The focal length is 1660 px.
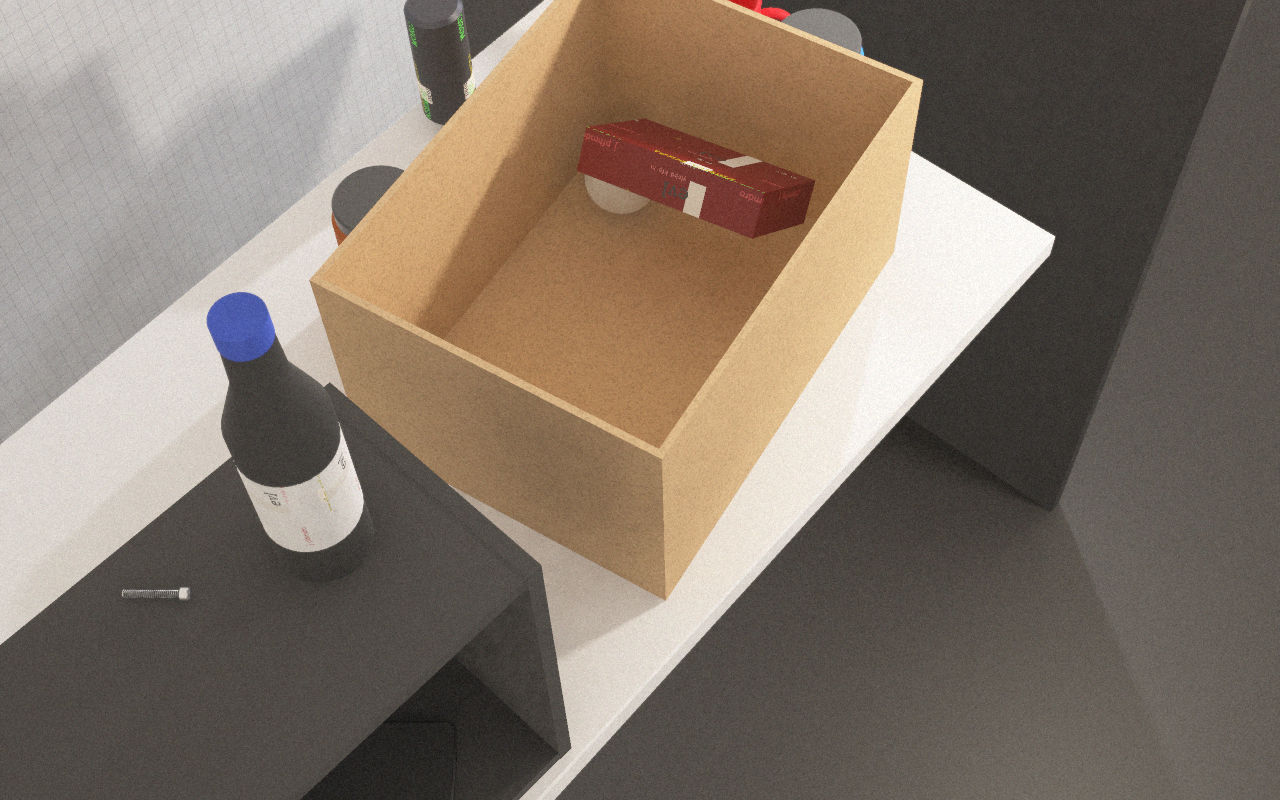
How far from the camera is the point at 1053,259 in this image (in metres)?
1.960

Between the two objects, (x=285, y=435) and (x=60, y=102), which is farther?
(x=60, y=102)

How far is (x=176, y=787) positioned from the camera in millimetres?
924

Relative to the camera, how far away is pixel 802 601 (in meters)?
2.276

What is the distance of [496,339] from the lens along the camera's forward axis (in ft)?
4.742

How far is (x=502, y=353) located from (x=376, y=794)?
0.405 metres

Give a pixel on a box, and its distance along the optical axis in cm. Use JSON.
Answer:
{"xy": [696, 176], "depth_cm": 133.3}

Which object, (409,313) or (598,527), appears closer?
(598,527)

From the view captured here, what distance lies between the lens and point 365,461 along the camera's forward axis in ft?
3.393

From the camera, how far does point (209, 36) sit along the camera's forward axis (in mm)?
1732

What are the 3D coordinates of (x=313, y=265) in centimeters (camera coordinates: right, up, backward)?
(-29.4, 12.1, -149.8)

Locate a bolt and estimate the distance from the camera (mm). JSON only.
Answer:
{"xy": [179, 594], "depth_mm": 980}

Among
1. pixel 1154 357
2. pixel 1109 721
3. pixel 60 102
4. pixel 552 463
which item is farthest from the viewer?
pixel 1154 357

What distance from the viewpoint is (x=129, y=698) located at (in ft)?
3.127

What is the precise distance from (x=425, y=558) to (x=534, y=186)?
1.826ft

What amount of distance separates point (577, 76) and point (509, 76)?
12.6 centimetres

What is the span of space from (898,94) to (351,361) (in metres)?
0.480

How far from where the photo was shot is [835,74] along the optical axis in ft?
4.413

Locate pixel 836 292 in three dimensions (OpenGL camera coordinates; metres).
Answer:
(0.161, 0.088, -1.362)
